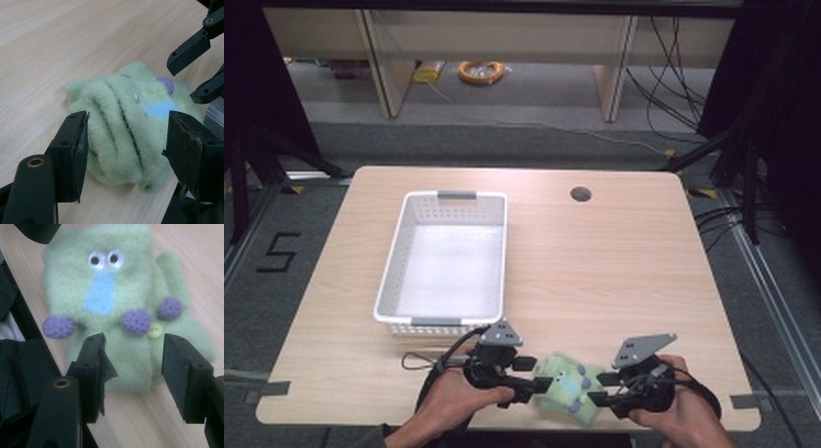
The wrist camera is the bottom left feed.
Query: So how far away from us is the toy @ (123, 317) in this picture?
Result: 12.1 cm.
Query: Is the separation between point (202, 304) and the camera under 30 cm?
Result: Yes.
Query: Would you say point (119, 261) lies more than 8 cm from where the camera is?
Result: Yes.
Query: From this vantage point, how far off is point (167, 264)?
Result: 15.3 cm.
Query: what is distance of point (194, 241) to the camera
Result: 16.9 cm.
Query: As seen in the photo, which lies farther from the camera: point (44, 357) or point (78, 301)?
Result: Point (44, 357).
Query: depth from camera for point (106, 272)
Result: 12.8 cm.
Query: What's the 3D distance point (119, 261) to point (106, 272)?
Result: 1.1 cm.
